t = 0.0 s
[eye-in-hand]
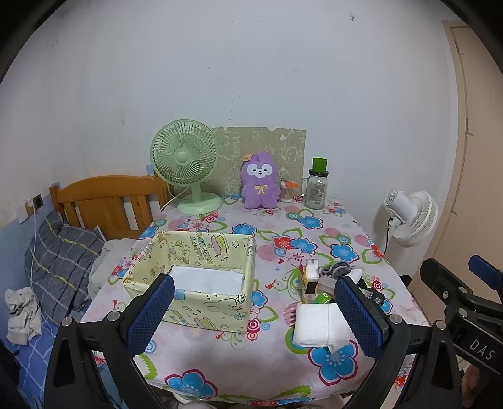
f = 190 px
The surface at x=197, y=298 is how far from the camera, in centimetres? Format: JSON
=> {"answer_cm": 23.2}
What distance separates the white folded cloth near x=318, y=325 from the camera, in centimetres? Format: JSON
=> {"answer_cm": 25.0}
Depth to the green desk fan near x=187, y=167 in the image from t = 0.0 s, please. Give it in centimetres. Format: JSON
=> {"answer_cm": 53.7}
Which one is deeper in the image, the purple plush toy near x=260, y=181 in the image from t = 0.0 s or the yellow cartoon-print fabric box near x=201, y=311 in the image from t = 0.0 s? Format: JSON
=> {"answer": "purple plush toy"}
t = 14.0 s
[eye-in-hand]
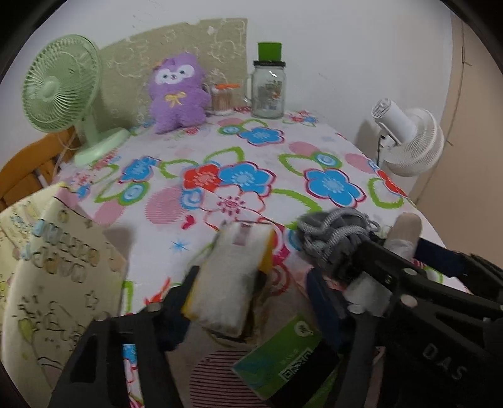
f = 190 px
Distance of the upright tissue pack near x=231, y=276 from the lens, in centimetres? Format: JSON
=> {"answer_cm": 6.9}
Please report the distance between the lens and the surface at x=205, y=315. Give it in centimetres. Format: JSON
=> {"answer_cm": 6.1}
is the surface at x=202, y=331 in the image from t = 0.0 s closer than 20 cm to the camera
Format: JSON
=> {"answer": false}
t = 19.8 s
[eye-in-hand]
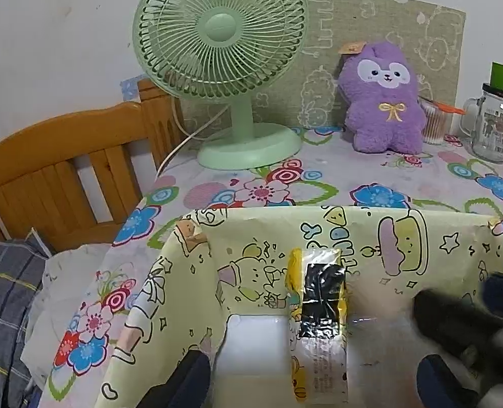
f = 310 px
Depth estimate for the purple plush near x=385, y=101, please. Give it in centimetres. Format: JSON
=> {"answer_cm": 44.5}
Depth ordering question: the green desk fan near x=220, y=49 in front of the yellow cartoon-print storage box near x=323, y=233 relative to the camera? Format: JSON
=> {"answer": false}
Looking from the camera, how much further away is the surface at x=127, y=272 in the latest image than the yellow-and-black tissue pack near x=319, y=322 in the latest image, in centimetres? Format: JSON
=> {"answer_cm": 17.5}
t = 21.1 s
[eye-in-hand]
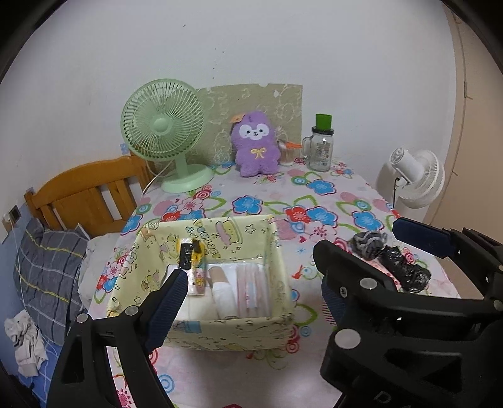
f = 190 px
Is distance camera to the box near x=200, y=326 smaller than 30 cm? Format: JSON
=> {"answer": true}
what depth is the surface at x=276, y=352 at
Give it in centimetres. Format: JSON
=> {"answer_cm": 20.1}
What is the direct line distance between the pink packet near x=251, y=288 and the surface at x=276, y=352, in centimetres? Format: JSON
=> {"answer_cm": 9.8}
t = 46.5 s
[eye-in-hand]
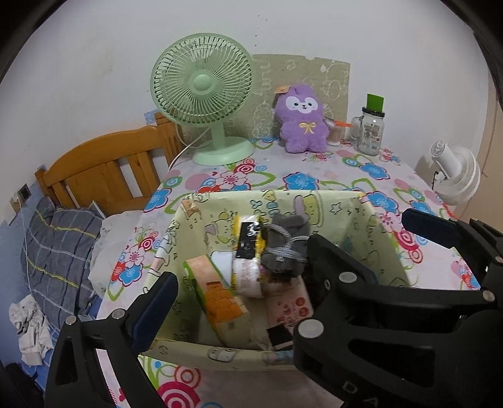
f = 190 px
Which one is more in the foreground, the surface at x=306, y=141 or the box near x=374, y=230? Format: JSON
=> {"answer": "box near x=374, y=230"}
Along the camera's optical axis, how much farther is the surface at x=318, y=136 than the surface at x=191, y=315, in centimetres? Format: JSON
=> {"answer_cm": 29.9}
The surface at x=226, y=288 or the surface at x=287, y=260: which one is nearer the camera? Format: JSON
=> {"answer": "surface at x=226, y=288"}
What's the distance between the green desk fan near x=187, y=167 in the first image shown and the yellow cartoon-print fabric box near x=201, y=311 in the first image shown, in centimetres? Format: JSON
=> {"answer_cm": 42.5}
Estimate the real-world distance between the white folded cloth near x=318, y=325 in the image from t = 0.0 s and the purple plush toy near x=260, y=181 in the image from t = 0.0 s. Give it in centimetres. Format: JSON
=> {"answer_cm": 52.1}
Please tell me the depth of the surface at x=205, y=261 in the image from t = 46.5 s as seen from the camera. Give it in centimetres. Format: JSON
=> {"answer_cm": 15.6}
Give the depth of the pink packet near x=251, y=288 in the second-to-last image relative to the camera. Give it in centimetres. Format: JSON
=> {"answer_cm": 26.1}
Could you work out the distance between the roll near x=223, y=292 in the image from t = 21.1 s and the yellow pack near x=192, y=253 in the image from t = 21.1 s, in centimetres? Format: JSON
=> {"answer_cm": 7.0}
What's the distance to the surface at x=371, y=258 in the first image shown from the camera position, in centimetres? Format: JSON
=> {"answer_cm": 43.7}
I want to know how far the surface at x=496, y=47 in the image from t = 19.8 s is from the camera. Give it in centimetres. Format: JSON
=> {"answer_cm": 44.6}
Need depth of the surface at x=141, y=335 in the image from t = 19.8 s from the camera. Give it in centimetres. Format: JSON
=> {"answer_cm": 11.9}
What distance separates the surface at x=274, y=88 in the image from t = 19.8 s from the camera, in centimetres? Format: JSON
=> {"answer_cm": 58.0}
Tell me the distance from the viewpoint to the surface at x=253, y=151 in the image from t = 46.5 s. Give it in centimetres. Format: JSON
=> {"answer_cm": 50.2}
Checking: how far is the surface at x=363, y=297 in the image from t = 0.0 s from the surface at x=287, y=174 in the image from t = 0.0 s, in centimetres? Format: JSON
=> {"answer_cm": 74.8}
